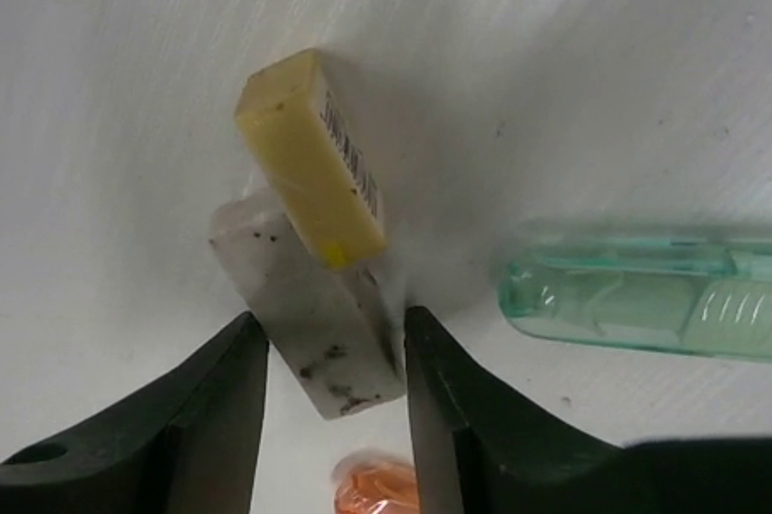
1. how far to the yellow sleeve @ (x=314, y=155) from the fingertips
about 2 in
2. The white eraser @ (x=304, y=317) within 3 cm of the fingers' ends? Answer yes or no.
yes
